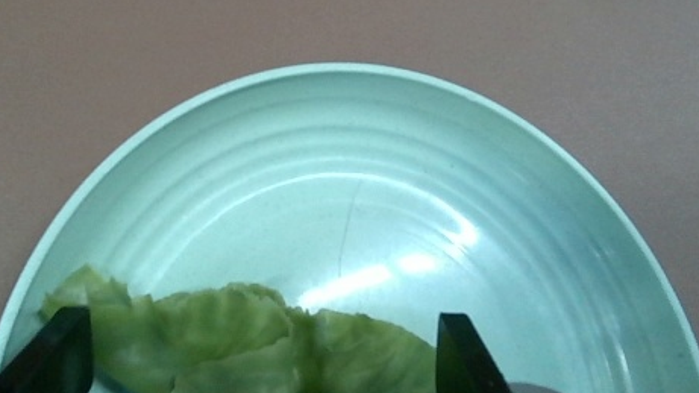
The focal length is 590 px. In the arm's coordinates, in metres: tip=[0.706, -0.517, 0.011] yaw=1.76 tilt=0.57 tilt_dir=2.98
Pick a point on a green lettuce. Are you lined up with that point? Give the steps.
Green lettuce: pixel (267, 386)
Spot straight below the gripper: (265, 341)
Gap right in the image ≈ 0.000 m
Gap up in the image ≈ -0.012 m
Image right, in the arm's axes = (cos(yaw), sin(yaw)) = (cos(1.76), sin(1.76)) = (-0.188, 0.982)
Image up, in the arm's axes = (-sin(yaw), cos(yaw)) = (-0.982, -0.188)
Move = gap right · image right + gap up · image up = 0.000 · (-0.188, 0.982) + (-0.012) · (-0.982, -0.188) = (0.012, 0.002) m
Goal = tip + move = (0.706, -0.517) + (0.012, 0.002) = (0.718, -0.515) m
Distance to move = √(0.012² + 0.002²) = 0.012 m
Lined up (within 0.02 m)? 0.012 < 0.02, so yes
